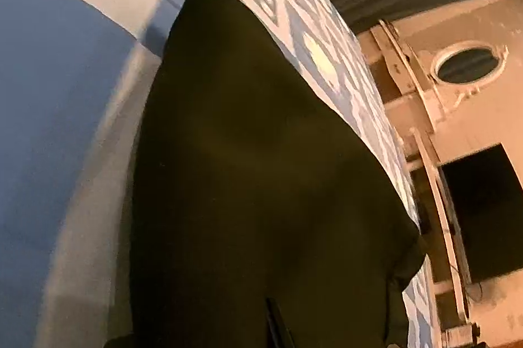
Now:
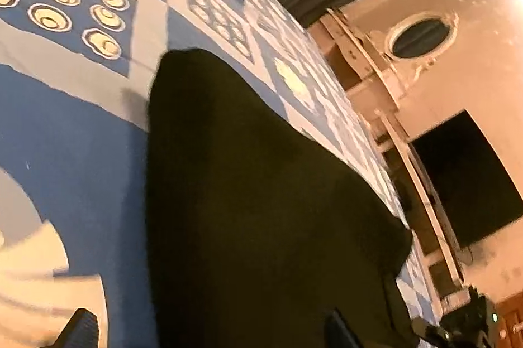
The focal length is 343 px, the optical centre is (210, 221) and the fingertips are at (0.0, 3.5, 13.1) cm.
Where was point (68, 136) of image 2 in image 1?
[18, 6]
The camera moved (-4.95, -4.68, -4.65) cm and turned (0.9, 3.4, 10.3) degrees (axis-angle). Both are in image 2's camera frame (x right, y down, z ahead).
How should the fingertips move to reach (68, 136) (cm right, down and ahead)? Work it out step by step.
Same point in image 1: (18, 6)
Lens distortion: too large to triangulate
Depth: about 17.1 cm
Right of the camera: about -7.7 cm
Down from the camera: about -4.6 cm
Offset = (right, down, depth) - fingertips = (-7.7, -4.6, 17.1) - (0.0, 3.5, 13.1) = (-7.7, -8.1, 4.0) cm
If I closed now, would that point be between the fingertips? no
